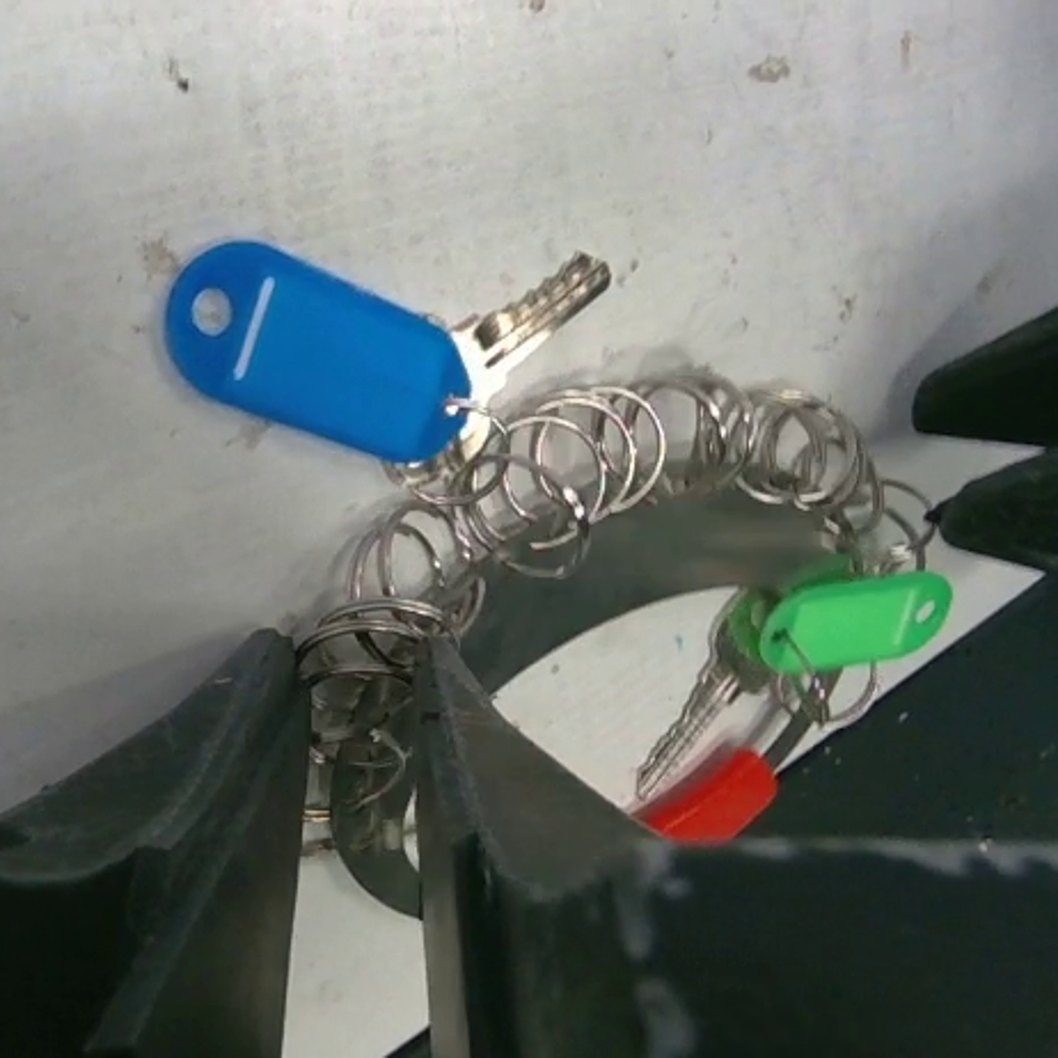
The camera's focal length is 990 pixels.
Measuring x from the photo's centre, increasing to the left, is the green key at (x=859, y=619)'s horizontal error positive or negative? Negative
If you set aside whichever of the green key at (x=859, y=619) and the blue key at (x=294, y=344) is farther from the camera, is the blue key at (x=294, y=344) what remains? Yes
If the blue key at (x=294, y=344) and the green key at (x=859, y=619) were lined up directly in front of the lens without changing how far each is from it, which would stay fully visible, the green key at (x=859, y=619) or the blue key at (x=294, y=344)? The blue key
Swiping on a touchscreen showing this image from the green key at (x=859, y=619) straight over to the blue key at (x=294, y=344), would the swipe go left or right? Left
